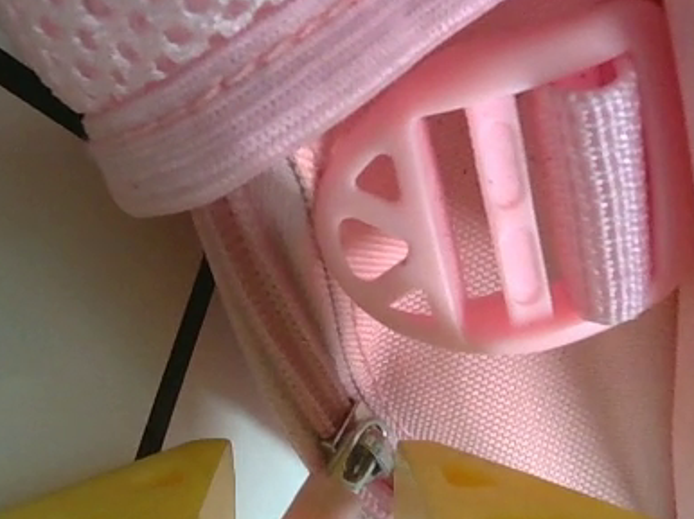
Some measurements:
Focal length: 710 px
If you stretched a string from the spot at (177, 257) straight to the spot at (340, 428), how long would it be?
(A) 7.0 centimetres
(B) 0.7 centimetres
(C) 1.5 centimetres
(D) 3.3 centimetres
D

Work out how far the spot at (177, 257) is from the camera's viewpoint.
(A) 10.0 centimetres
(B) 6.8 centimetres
A

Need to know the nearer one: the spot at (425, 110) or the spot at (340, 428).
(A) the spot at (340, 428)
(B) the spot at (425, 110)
B

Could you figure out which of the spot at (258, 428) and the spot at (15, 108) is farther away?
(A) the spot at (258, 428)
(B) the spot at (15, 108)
A

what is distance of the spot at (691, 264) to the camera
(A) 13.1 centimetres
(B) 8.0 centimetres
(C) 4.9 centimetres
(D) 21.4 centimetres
B

